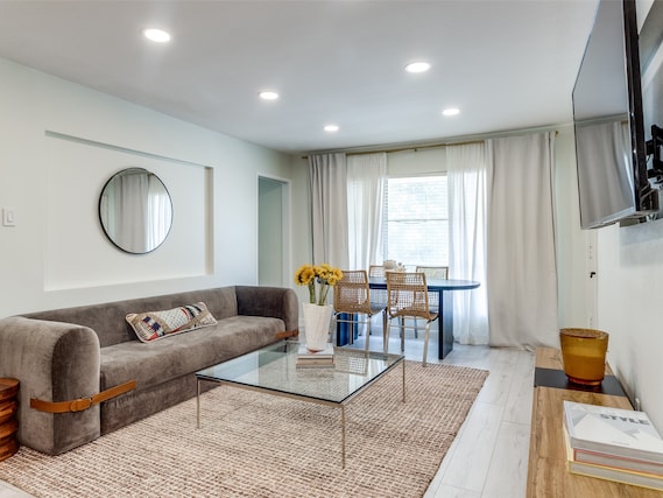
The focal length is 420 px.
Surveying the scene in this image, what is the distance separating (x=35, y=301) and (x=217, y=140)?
7.99ft

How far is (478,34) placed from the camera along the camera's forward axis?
98.4 inches

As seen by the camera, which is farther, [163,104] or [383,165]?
[383,165]

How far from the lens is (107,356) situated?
2.78 meters

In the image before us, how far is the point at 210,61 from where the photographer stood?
9.18 ft

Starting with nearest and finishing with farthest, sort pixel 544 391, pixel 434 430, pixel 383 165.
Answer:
1. pixel 544 391
2. pixel 434 430
3. pixel 383 165

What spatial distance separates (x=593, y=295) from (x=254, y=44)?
12.6 feet

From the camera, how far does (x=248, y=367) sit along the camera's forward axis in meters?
2.79

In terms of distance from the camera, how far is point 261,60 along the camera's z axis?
280cm

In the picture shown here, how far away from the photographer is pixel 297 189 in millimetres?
6007

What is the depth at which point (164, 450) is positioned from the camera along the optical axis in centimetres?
234

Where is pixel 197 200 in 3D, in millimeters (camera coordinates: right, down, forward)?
(-1414, -516, 4401)

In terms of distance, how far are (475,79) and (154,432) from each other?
10.9 ft

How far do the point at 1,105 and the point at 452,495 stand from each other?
11.5ft

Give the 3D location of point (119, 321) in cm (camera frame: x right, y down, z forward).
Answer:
(-166, 57, 326)

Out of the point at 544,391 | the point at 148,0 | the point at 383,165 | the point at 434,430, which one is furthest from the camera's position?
the point at 383,165

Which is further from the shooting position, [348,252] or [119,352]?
[348,252]

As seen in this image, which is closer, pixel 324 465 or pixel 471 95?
pixel 324 465

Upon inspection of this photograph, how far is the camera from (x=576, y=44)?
2644 mm

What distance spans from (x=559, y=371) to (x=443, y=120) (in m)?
2.95

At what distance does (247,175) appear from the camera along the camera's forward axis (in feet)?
16.7

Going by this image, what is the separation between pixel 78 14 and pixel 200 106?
1515 millimetres

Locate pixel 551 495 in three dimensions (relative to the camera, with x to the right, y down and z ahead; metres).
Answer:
(0.54, 0.61, 1.05)
